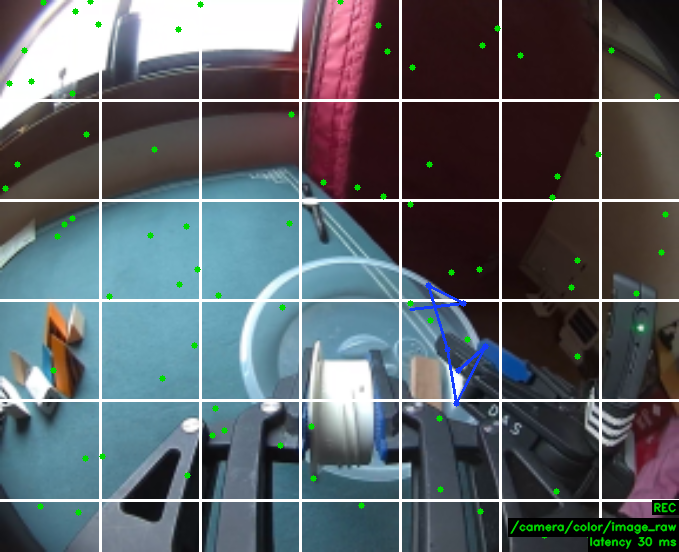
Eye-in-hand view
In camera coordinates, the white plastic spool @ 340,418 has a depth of 8.2 centimeters.
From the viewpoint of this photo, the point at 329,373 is 9.9 centimeters away.
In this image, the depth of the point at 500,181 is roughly 65.7 centimeters.
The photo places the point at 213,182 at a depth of 44.3 centimeters.
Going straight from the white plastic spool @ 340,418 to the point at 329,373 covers 2.1 centimeters.
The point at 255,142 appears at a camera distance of 51.5 centimeters.
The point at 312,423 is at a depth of 7.7 centimeters.
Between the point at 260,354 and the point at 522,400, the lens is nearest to the point at 522,400.
